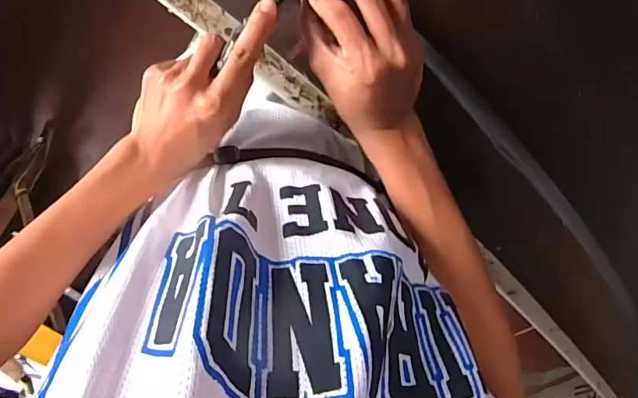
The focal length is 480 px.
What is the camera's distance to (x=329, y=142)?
44.8cm

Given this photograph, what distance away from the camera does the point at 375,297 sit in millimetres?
255

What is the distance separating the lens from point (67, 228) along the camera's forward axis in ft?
1.05

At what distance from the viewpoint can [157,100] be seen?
34.4 cm

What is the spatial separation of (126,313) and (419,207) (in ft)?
0.77

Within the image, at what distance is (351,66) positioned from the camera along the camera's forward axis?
1.056ft

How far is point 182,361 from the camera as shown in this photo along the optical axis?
19.4 cm

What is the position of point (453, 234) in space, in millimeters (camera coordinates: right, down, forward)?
(110, 31, 381)

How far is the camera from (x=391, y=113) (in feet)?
1.18

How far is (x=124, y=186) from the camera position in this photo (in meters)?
0.35

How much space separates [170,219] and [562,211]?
1.365ft

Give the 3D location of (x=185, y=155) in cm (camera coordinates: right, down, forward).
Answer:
(-10.1, -3.3, 35.3)

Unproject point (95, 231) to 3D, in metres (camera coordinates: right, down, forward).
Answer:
(-0.168, 0.029, 0.338)

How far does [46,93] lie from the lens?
5.046ft

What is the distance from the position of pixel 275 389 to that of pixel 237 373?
19 millimetres
